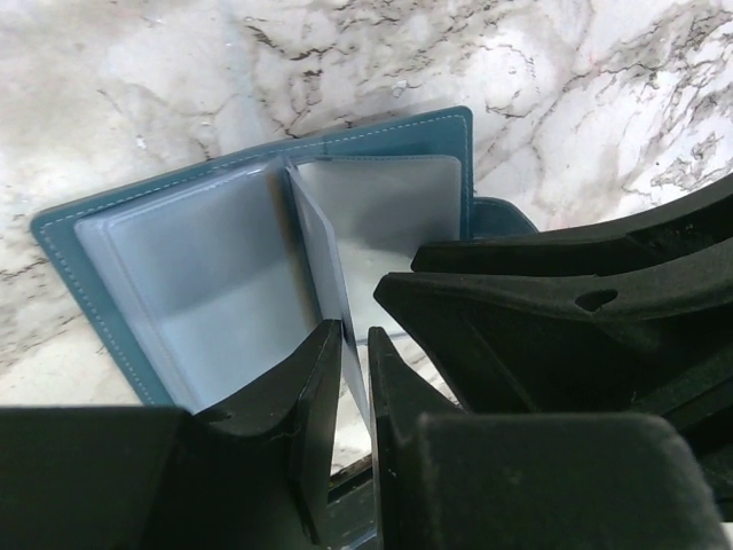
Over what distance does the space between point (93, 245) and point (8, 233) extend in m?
0.025

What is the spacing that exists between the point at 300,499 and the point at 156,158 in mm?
123

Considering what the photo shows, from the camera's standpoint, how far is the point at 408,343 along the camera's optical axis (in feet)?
0.839

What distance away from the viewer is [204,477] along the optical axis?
43mm

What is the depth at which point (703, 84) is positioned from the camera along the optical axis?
0.923ft

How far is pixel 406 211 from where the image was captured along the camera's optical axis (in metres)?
0.182

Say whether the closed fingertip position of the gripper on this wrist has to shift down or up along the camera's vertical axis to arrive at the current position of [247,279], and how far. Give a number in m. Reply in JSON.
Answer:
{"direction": "up", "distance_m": 0.019}

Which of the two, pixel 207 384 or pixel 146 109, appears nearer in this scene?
pixel 146 109

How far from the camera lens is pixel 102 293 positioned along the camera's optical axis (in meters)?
0.156

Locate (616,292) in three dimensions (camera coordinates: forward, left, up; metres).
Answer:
(0.109, -0.061, -0.003)

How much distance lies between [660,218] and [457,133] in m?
0.079

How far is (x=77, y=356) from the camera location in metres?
0.168

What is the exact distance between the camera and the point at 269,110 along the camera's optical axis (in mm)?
160

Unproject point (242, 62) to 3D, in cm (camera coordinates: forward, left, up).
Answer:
(14.9, 4.3, 7.3)

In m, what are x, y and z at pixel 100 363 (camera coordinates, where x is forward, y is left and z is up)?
(0.173, 0.105, -0.032)

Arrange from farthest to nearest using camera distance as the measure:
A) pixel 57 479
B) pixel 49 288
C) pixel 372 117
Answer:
pixel 372 117 → pixel 49 288 → pixel 57 479

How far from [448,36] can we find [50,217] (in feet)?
0.523

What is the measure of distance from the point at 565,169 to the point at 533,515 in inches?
10.14

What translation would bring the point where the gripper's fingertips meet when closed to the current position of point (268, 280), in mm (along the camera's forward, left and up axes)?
(30, 34, 19)

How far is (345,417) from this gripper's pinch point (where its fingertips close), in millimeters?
128

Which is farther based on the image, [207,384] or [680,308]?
[207,384]

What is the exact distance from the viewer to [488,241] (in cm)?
16.6

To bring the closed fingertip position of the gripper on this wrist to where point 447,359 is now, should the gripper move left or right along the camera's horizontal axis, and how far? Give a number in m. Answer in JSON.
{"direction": "right", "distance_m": 0.033}

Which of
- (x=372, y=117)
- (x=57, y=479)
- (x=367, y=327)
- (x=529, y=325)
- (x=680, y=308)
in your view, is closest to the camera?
(x=57, y=479)

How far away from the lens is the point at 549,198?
0.259 metres

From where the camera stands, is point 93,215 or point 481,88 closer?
point 93,215

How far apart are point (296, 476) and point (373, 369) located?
3.6cm
